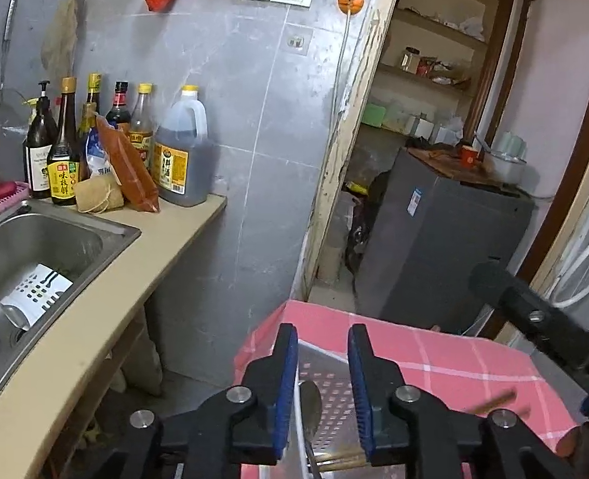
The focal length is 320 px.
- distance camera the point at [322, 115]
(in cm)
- Roughly 64.0 centimeters
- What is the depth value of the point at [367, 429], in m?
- Roughly 0.071 meters
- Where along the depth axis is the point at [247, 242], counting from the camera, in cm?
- Roughly 79.4 centimeters
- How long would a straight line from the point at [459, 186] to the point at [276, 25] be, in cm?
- Roughly 80.5 centimeters
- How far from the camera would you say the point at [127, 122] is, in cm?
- Roughly 64.8 centimeters
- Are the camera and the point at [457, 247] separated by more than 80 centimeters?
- Yes
